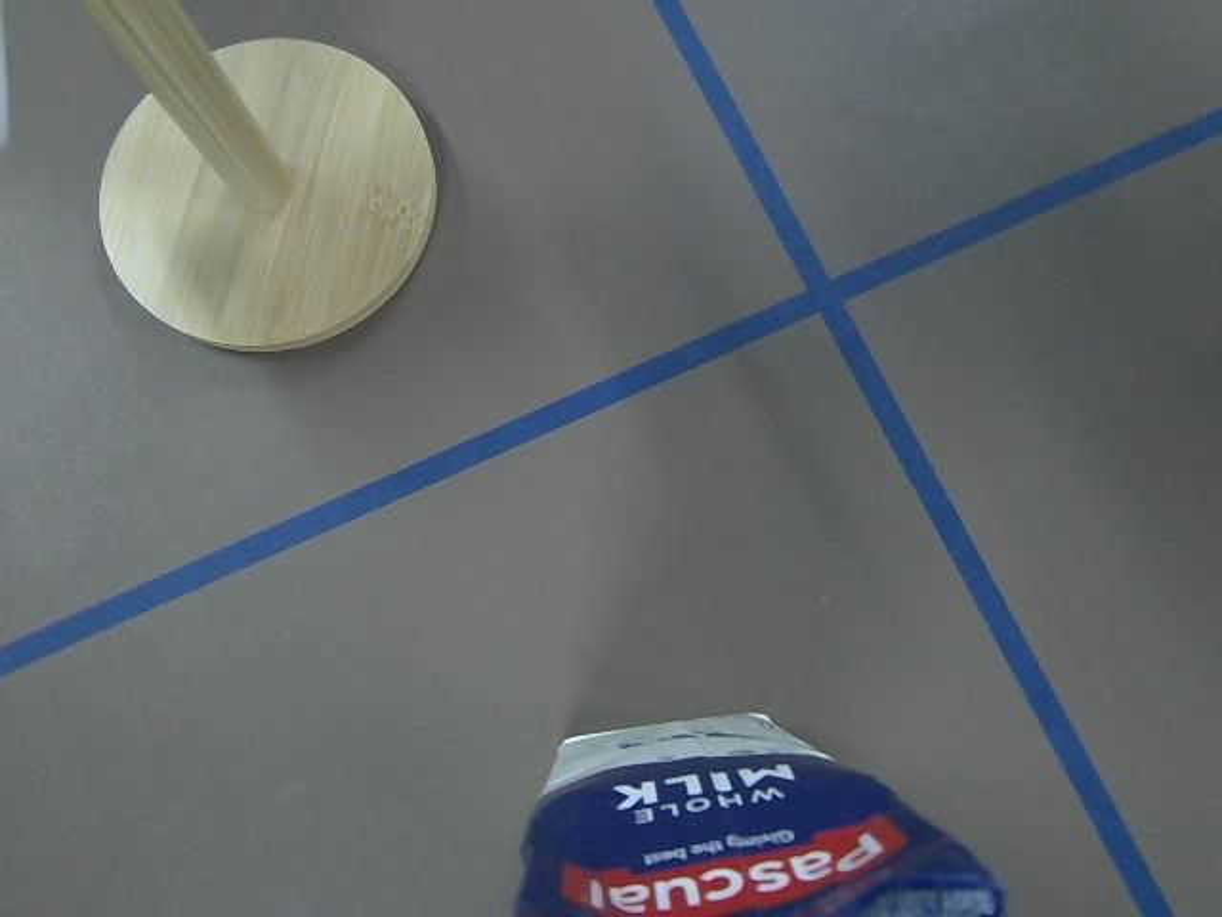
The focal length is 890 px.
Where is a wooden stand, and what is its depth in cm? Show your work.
Position in the image: (270, 193)
Endpoints: (104, 180), (430, 155)
Size in the image = √((430 − 104)² + (180 − 155)²) = 327 px
True size ≈ 12.5 cm
Depth = focal length × true size ÷ size in the image = 890 × 12.5 ÷ 327 = 34.0 cm
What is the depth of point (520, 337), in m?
0.34
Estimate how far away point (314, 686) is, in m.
0.31
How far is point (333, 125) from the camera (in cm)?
34.5
